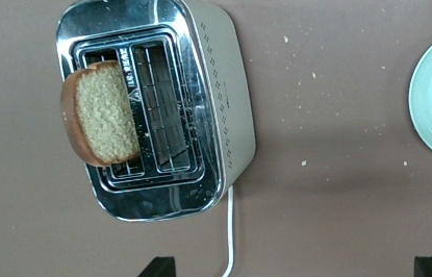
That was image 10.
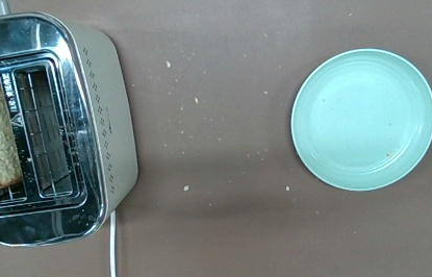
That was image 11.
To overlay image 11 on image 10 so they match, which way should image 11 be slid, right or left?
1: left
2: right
2
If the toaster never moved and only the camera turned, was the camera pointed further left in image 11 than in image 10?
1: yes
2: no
2
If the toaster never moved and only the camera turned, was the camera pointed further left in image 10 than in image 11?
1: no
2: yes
2
